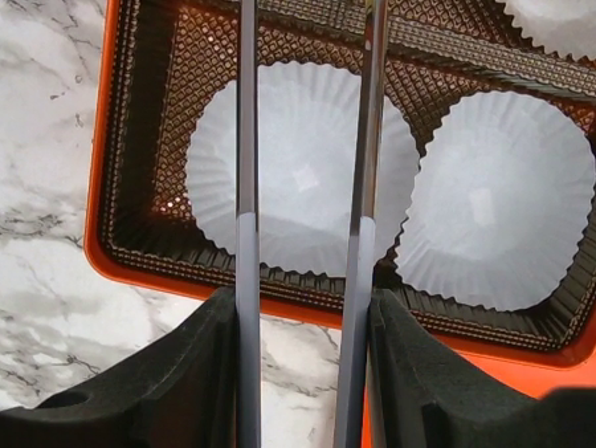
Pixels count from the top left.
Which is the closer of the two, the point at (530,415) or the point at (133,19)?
the point at (530,415)
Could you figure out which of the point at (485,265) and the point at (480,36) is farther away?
the point at (485,265)
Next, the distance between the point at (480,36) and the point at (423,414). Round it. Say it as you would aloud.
eighteen centimetres
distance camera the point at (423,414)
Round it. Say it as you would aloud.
six centimetres
